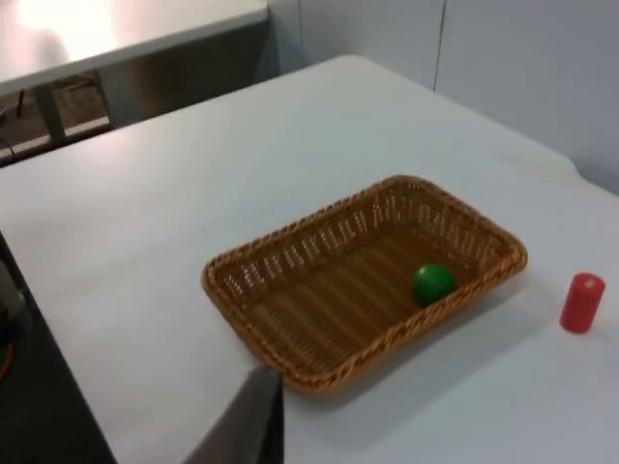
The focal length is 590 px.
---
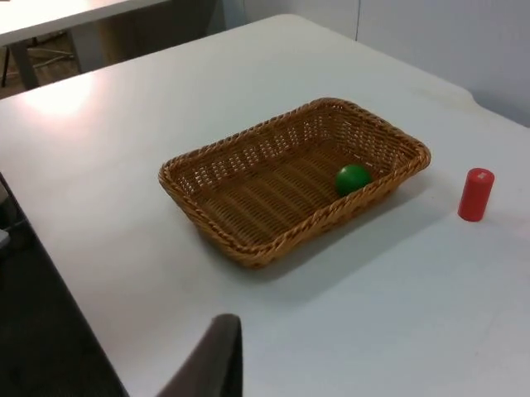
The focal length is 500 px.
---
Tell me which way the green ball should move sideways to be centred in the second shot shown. left
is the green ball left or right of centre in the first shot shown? right
